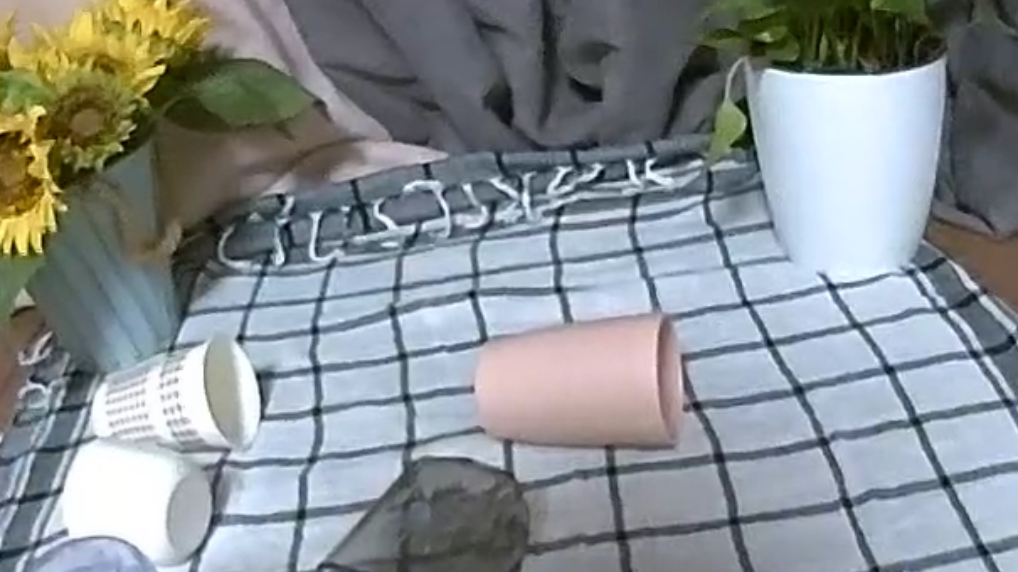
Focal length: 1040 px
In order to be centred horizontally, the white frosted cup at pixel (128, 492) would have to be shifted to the right.
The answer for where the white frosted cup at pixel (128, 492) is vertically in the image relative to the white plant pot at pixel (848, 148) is down.
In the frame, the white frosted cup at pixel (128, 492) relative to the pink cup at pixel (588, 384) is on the left.
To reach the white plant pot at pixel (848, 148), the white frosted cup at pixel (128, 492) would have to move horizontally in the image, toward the right.
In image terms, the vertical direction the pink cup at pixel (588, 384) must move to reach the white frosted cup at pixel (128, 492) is down.
